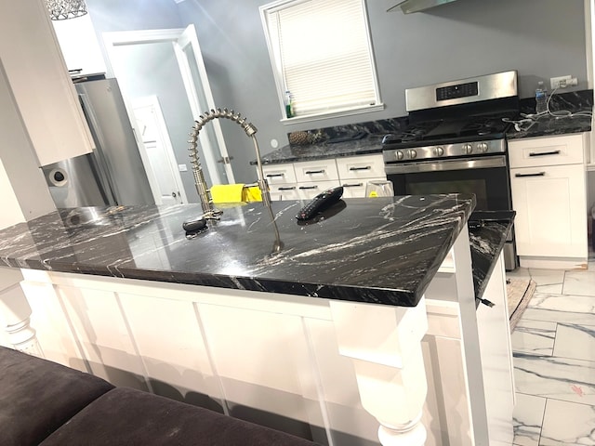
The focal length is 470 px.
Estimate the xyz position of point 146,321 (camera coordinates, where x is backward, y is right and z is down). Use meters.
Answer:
(-1.49, -0.48, 0.31)

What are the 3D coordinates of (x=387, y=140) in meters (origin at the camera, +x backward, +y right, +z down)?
(-3.40, 0.65, -0.59)

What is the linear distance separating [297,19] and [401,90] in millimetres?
1113

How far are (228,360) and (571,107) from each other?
3.03 m

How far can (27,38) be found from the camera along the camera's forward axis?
2387 mm

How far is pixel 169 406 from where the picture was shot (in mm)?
1184

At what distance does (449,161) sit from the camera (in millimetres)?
3150

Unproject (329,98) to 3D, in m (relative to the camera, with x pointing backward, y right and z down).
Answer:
(-4.22, 0.29, -1.12)

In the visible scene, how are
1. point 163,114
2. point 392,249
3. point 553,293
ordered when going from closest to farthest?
1. point 392,249
2. point 553,293
3. point 163,114

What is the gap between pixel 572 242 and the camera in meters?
3.03

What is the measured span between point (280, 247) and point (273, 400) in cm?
50

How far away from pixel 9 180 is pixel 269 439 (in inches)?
65.0

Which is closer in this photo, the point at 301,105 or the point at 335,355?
the point at 335,355

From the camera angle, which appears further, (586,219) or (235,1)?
(235,1)

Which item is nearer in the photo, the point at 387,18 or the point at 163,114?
the point at 387,18

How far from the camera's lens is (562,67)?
10.6 feet

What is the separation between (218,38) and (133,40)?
0.79 m

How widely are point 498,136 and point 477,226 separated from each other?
1.48 m

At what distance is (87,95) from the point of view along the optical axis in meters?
3.43

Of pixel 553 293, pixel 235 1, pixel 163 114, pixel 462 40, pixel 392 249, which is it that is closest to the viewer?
pixel 392 249

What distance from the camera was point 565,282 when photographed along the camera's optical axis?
118 inches

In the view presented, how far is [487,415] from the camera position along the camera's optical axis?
4.55 ft

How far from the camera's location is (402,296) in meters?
0.75
